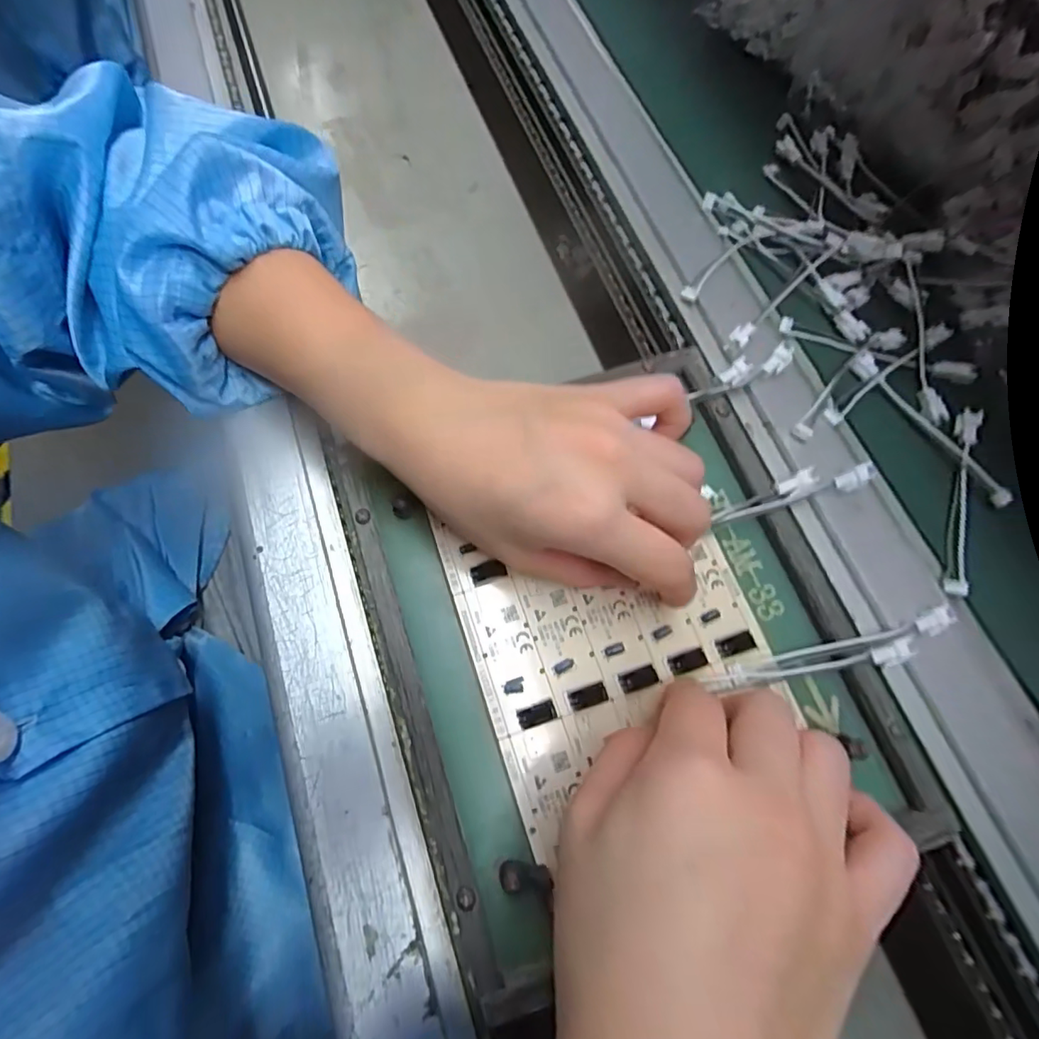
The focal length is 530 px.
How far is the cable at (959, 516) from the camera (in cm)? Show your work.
Edge pixels: (969, 409), (953, 599)
True size ≈ 9.3 cm
Apparent size = √((969 - 953)² + (599 - 409)²) = 191 px
Depth = focal length · true size / apparent size = 530 · 9.3 / 191 = 25.8 cm
